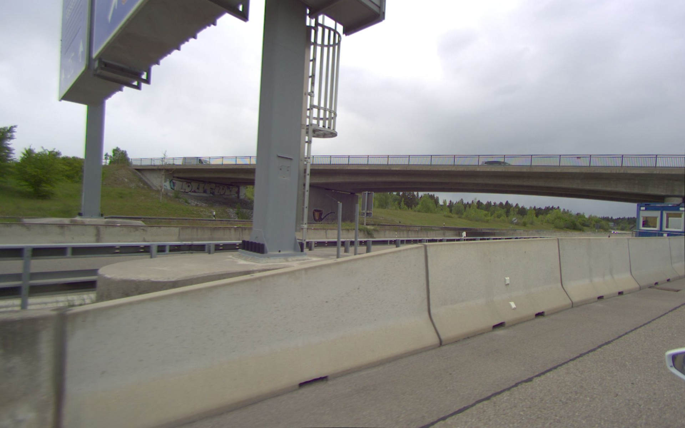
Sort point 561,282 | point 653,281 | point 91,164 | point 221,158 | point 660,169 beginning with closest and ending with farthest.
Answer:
point 561,282
point 653,281
point 91,164
point 660,169
point 221,158

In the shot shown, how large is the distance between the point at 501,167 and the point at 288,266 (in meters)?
36.1

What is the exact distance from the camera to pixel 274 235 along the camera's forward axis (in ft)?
18.9

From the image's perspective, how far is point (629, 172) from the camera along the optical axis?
32.8 meters

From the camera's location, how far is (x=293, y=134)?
593cm

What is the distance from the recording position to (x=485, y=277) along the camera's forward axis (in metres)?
4.97

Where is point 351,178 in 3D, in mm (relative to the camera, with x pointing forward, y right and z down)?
(45154, 856, -4725)

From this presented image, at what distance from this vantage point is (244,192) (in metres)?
67.0

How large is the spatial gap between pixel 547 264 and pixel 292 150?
4.76m

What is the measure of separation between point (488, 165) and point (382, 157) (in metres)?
12.0

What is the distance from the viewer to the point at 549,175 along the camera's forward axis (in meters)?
36.7

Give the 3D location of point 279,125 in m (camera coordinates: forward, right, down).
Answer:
(5.78, -1.09, -1.44)

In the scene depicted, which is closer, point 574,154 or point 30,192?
point 574,154

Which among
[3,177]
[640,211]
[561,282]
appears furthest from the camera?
[3,177]

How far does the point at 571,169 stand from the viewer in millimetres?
34186

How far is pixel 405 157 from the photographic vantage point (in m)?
40.6

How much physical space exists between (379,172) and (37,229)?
34.4 metres

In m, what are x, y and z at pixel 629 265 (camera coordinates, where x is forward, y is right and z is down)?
(8.30, 6.71, 1.12)

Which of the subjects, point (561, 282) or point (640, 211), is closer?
point (561, 282)

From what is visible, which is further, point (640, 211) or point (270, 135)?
point (640, 211)

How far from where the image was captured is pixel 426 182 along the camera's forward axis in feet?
153

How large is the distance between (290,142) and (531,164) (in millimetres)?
35841

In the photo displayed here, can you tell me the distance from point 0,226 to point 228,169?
3934 centimetres
